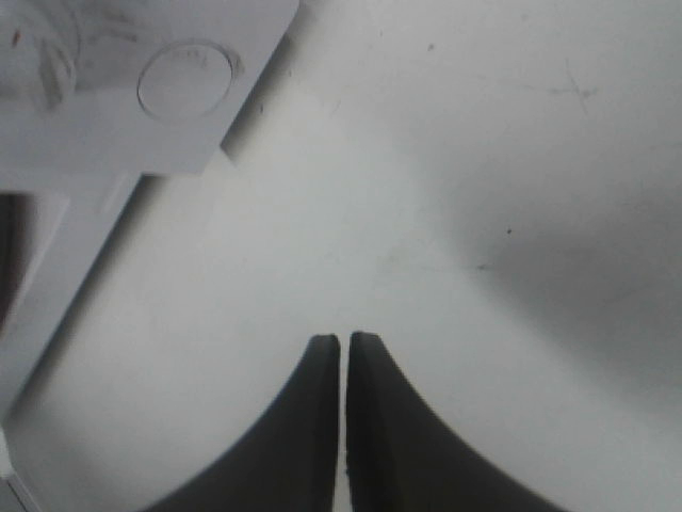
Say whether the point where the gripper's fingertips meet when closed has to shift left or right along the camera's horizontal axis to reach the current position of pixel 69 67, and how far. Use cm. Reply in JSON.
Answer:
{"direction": "left", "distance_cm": 7.5}

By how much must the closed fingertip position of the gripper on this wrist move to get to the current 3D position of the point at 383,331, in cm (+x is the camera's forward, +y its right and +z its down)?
(7.9, 1.5, 0.4)

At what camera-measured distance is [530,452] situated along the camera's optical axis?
0.546ft

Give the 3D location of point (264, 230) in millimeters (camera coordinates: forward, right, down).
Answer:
(238, -34, -3)

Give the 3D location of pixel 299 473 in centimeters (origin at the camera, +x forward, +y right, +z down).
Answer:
(6.7, -0.5, 3.0)

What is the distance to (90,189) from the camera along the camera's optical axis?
244 millimetres

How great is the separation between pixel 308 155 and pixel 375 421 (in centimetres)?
15.3

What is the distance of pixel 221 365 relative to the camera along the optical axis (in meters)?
0.258

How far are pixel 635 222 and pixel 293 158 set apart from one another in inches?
5.17

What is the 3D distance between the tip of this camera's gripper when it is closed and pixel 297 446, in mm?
47

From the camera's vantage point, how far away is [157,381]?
28.9 cm

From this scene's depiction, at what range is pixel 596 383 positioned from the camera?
15.4 cm

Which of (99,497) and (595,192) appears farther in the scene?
(99,497)

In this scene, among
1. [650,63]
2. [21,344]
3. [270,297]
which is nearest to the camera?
[650,63]

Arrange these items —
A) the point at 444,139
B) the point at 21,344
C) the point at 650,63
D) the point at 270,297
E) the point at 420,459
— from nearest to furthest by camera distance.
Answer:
the point at 420,459 → the point at 650,63 → the point at 444,139 → the point at 270,297 → the point at 21,344

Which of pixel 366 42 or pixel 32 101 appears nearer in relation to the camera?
pixel 32 101

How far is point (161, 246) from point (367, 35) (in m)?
0.159

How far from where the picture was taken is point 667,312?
5.61 inches

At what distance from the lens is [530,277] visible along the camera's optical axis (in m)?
0.165

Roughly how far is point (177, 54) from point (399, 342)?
12.7cm

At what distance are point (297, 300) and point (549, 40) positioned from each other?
0.135 metres

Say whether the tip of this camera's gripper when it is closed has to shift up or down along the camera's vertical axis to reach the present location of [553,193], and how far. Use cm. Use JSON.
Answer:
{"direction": "up", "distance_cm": 4.4}

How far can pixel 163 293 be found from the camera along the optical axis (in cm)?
28.7

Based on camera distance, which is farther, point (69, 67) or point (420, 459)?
point (69, 67)

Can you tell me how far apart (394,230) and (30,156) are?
0.128 meters

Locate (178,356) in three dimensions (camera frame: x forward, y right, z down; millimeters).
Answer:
(279, -85, 62)

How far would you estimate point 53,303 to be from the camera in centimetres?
30.1
